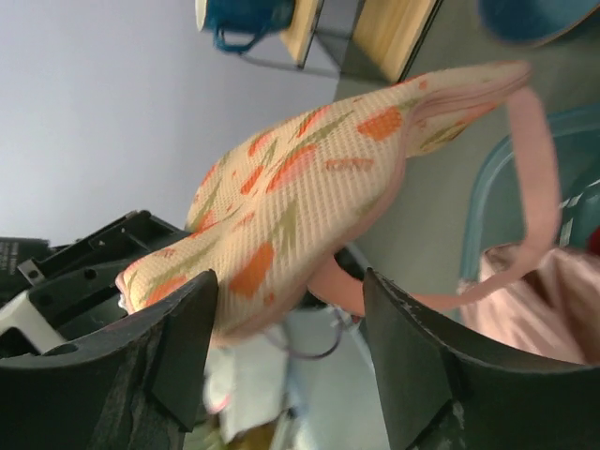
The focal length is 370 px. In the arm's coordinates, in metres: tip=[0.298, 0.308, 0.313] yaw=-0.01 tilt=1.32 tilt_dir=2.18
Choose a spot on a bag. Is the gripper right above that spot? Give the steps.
Bag: pixel (545, 314)
Going straight down, the gripper lands at: (579, 266)
Offset right in the image ≈ -0.013 m
Offset up in the image ≈ -0.032 m
Image right, in the arm's axes = (cos(yaw), sin(yaw)) = (cos(-0.01), sin(-0.01)) = (1.000, -0.010)
Image up, in the arm's axes = (-sin(yaw), cos(yaw)) = (0.010, 1.000)
Move = offset right × image right + offset up × image up = -0.013 × (1.000, -0.010) + (-0.032) × (0.010, 1.000) = (-0.013, -0.032) m
New position = tip + move = (0.298, 0.308) + (-0.013, -0.032) = (0.285, 0.276) m
Distance to move = √((-0.013)² + (-0.032)²) = 0.035 m
Lined up (within 0.02 m)? 0.035 ≥ 0.02, so no
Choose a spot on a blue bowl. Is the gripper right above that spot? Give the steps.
Blue bowl: pixel (523, 22)
Going straight down, the gripper lands at: (579, 266)
Offset right in the image ≈ -0.066 m
Offset up in the image ≈ 0.210 m
Image right, in the arm's axes = (cos(yaw), sin(yaw)) = (cos(-0.01), sin(-0.01)) = (1.000, -0.010)
Image up, in the arm's axes = (-sin(yaw), cos(yaw)) = (0.010, 1.000)
Move = offset right × image right + offset up × image up = -0.066 × (1.000, -0.010) + 0.210 × (0.010, 1.000) = (-0.064, 0.211) m
New position = tip + move = (0.298, 0.308) + (-0.064, 0.211) = (0.234, 0.519) m
Distance to move = √((-0.064)² + 0.211²) = 0.220 m
Lined up (within 0.02 m)? 0.220 ≥ 0.02, so no
